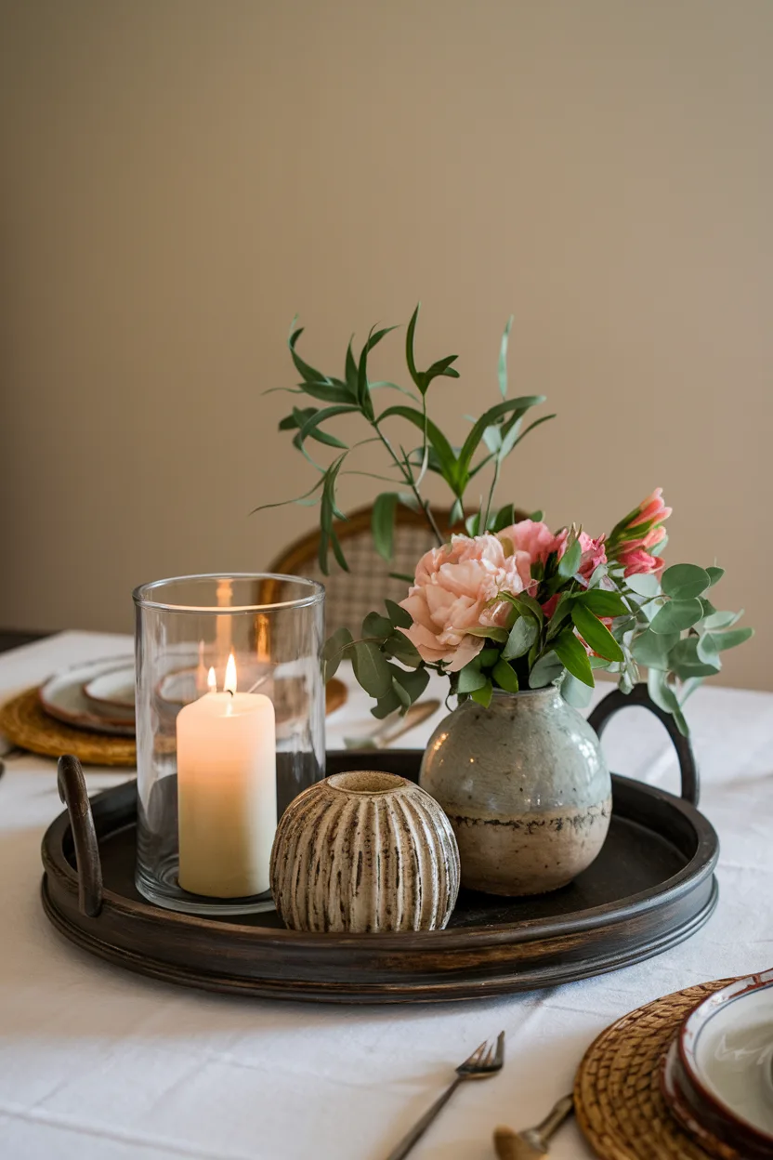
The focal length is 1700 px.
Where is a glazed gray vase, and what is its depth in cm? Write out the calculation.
Location: (519, 790)
Edge pixels: (496, 692), (547, 889)
Size in the image = √((547 - 496)² + (889 - 692)²) = 203 px
Actual size ≈ 14.0 cm
Distance from the camera = focal length × actual size / size in the image = 1700 × 14.0 / 203 = 117.2 cm
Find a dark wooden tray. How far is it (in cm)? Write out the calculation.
Location: (417, 964)
Edge pixels: (46, 913), (714, 894)
Size in the image = √((714 - 46)² + (913 - 894)²) = 668 px
Actual size ≈ 43.0 cm
Distance from the camera = focal length × actual size / size in the image = 1700 × 43.0 / 668 = 109.4 cm
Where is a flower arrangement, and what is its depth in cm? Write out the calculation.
Location: (505, 567)
Edge pixels: (282, 421), (693, 689)
Size in the image = √((693 - 282)² + (689 - 421)²) = 491 px
Actual size ≈ 34.0 cm
Distance from the camera = focal length × actual size / size in the image = 1700 × 34.0 / 491 = 117.7 cm
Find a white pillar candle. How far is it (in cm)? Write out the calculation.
Location: (226, 791)
Edge pixels: (224, 896), (230, 659)
Size in the image = √((230 - 224)² + (896 - 659)²) = 237 px
Actual size ≈ 16.5 cm
Distance from the camera = focal length × actual size / size in the image = 1700 × 16.5 / 237 = 118.4 cm
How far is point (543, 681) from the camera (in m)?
1.154
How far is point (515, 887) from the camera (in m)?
1.170
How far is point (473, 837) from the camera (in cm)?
116.2
